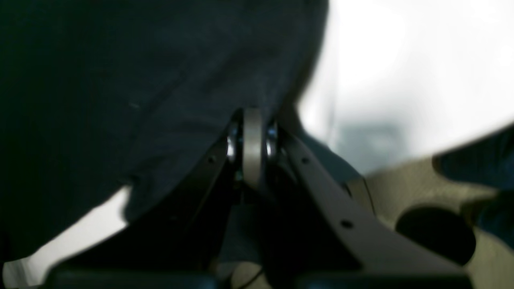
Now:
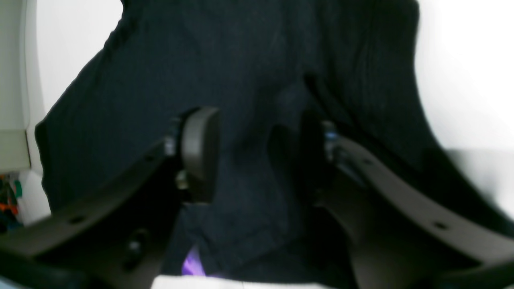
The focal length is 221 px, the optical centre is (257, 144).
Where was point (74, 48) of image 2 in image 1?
out of view
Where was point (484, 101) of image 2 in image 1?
out of view
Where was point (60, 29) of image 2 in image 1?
out of view
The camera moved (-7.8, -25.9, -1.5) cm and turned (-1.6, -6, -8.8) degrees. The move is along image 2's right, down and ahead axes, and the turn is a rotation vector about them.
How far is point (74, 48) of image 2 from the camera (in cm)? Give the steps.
In image 1: out of view, so can't triangulate
Estimated depth ≈ 38.3 cm
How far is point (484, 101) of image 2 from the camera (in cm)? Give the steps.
In image 1: out of view, so can't triangulate
Estimated depth ≈ 11.6 cm
